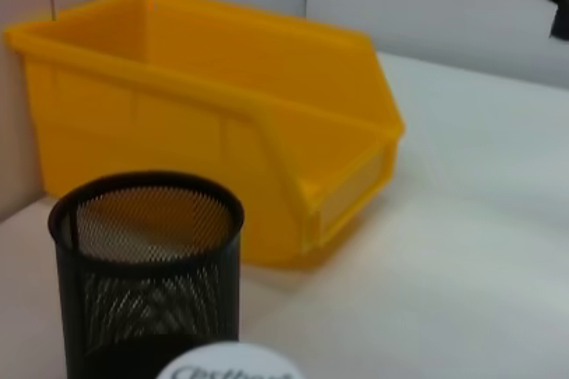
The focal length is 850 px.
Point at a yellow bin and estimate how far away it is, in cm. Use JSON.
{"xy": [217, 122], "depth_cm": 47.4}
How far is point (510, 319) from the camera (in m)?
0.493
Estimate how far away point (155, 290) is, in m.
0.340
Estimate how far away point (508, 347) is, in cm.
46.9
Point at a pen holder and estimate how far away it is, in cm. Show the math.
Pixel: (147, 290)
Edges: (63, 322), (238, 301)
Size in pixels = √((238 - 63)² + (322 - 301)²) = 176 px
Physical size ≈ 7.4 cm
Depth = focal length × physical size / size in pixels = 850 × 7.4 / 176 = 35.7 cm
